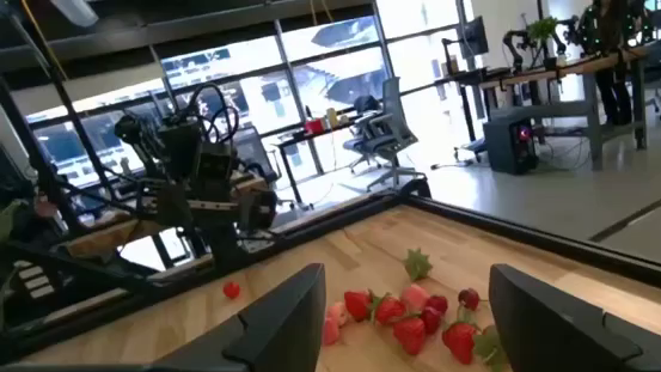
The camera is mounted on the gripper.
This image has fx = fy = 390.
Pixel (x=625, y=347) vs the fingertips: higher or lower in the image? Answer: Pixel (x=625, y=347) is lower in the image.
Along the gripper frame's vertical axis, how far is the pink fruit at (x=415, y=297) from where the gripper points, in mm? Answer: You'd move 184 millimetres down.
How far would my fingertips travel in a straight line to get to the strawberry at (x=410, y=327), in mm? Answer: approx 281 millimetres
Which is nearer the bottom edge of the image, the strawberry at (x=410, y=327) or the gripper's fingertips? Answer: The strawberry at (x=410, y=327) is closer to the bottom edge than the gripper's fingertips.
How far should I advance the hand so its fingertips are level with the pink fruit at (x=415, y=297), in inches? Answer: 11 inches from the fingertips.
